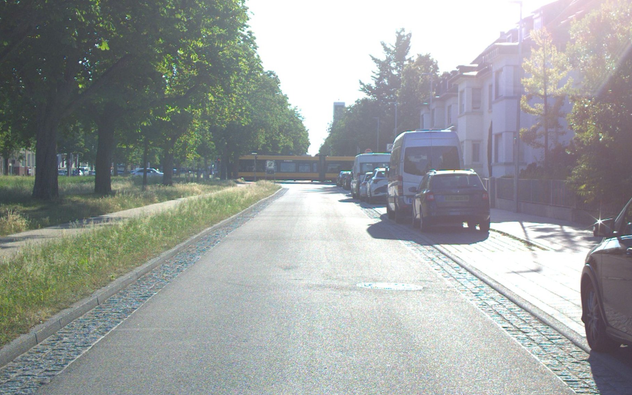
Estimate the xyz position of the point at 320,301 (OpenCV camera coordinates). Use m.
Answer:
(0.05, 1.19, 13.54)

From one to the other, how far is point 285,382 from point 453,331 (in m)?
3.23

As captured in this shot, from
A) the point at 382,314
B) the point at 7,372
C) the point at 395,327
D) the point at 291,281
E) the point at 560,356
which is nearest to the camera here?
the point at 7,372

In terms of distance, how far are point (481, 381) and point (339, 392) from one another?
129 centimetres

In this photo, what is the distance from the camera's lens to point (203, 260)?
19971mm

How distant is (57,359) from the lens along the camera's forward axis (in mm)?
9652

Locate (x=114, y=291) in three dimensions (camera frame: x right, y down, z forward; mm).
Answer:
(-2402, 1114, 14101)

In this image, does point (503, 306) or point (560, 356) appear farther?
point (503, 306)

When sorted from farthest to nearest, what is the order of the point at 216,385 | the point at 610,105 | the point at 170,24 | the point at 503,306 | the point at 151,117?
the point at 151,117 > the point at 170,24 > the point at 610,105 > the point at 503,306 > the point at 216,385

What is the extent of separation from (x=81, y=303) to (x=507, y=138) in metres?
46.8

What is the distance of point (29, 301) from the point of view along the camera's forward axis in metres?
12.3

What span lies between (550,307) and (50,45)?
75.5ft

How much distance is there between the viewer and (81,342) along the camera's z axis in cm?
1041

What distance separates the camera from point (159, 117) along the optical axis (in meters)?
47.3

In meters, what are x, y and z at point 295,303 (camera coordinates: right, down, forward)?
(-0.24, 1.18, 13.34)

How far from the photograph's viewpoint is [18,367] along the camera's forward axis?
9200 mm

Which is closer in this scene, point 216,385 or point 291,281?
point 216,385

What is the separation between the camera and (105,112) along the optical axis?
1864 inches

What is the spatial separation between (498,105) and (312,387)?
199ft

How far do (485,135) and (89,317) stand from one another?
2302 inches

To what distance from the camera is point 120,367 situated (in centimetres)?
905

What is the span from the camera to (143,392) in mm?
8112

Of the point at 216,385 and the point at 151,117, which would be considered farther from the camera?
the point at 151,117
